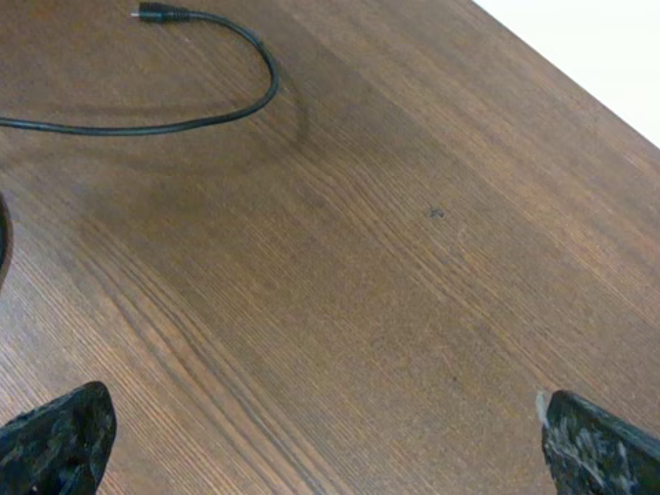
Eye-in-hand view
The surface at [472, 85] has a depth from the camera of 15.5 in.
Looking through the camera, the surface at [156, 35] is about 14.8 in away.
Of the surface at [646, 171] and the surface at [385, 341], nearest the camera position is the surface at [385, 341].
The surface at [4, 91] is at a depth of 13.5 in.
